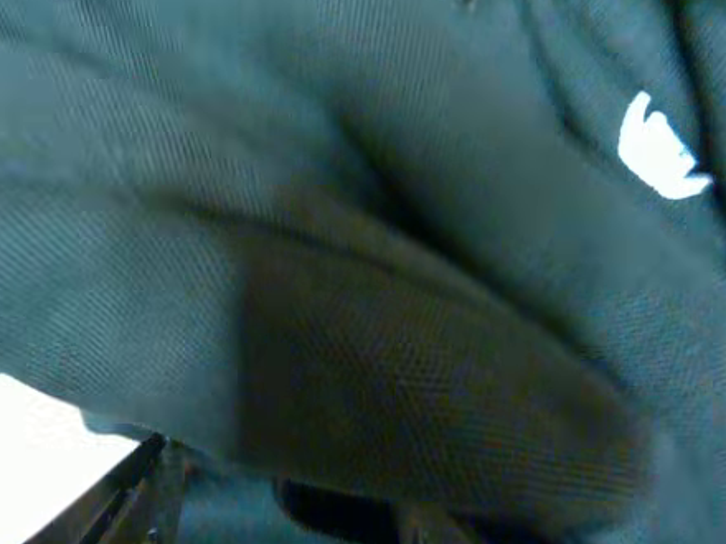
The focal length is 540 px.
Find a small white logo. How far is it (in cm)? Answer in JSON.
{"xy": [662, 147], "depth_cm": 9.9}
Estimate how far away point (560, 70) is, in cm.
10.1
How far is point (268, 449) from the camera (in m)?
0.08
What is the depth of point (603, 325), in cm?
8.5
